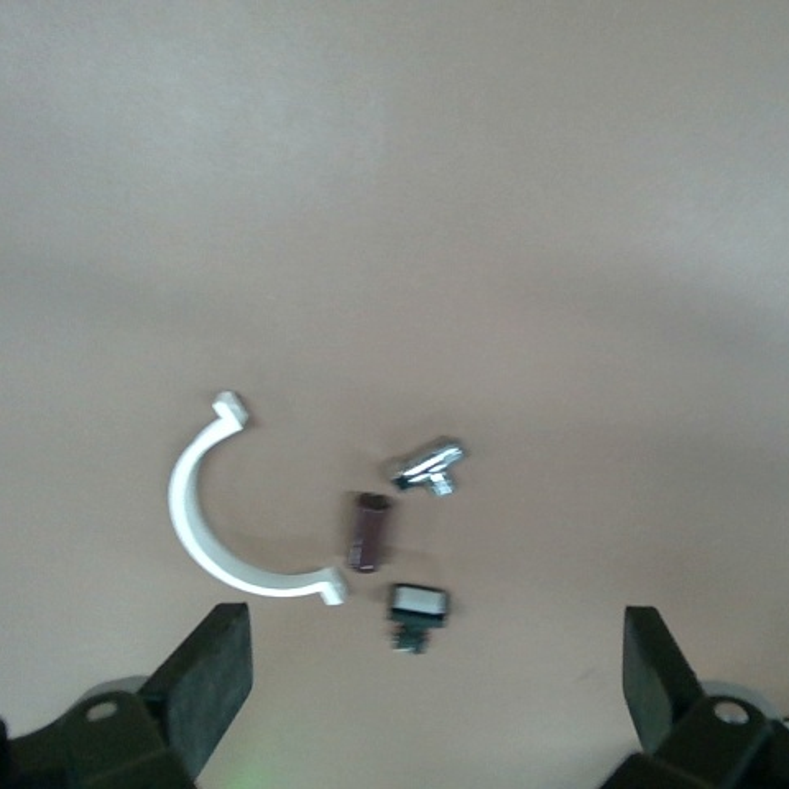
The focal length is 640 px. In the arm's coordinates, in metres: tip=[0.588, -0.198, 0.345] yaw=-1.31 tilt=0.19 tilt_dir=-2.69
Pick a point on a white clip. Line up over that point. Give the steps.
White clip: at (196, 535)
Going straight down, the gripper lands at: (447, 362)
Error right in the picture ≈ -0.211 m
Error up in the picture ≈ -0.138 m
Picture right, in the arm's axes = (cos(yaw), sin(yaw)) = (cos(-1.31), sin(-1.31)) = (0.258, -0.966)
Picture up, in the arm's axes = (-sin(yaw), cos(yaw)) = (0.966, 0.258)
Move = error right × picture right + error up × picture up = -0.211 × (0.258, -0.966) + (-0.138) × (0.966, 0.258) = (-0.188, 0.168) m
New position = tip + move = (0.588, -0.198) + (-0.188, 0.168) = (0.400, -0.030) m
Distance to move = √((-0.188)² + 0.168²) = 0.252 m
Lined up before moving (within 0.02 m)? 0.252 ≥ 0.02, so no
